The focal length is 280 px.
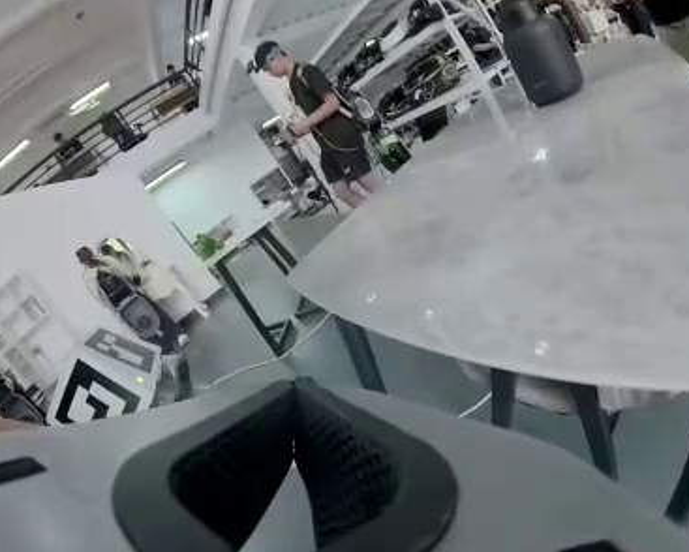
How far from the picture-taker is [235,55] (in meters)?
2.516

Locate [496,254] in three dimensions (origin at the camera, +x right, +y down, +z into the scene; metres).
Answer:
(0.150, -0.019, 0.271)

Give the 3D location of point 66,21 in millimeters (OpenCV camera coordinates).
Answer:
(-4933, -4609, 2395)

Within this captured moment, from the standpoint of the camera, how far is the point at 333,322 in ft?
5.889

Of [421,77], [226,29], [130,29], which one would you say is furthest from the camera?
[130,29]

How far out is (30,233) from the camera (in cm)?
214.0

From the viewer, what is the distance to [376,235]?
0.476 m

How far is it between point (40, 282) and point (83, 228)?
2.862 feet

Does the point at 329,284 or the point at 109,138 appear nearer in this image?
the point at 329,284

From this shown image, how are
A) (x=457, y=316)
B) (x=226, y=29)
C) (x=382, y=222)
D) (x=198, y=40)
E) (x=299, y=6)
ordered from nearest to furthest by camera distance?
1. (x=457, y=316)
2. (x=382, y=222)
3. (x=226, y=29)
4. (x=299, y=6)
5. (x=198, y=40)

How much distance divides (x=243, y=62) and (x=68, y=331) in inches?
151.53

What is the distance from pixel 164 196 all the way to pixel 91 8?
4.180 metres

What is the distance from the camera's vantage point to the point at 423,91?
179.1cm

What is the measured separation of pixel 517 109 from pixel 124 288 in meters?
3.368

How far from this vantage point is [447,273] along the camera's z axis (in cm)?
29.4

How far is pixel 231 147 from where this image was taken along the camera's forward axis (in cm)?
548.8

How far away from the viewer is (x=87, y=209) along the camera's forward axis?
2.558 metres

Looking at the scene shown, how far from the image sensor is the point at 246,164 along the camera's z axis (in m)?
5.729

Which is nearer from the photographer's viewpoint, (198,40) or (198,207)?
(198,40)

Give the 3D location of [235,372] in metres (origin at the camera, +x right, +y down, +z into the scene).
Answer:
(-0.737, 0.691, 1.855)

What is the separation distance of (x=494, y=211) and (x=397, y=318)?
0.182 m

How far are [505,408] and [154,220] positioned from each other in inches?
152.16
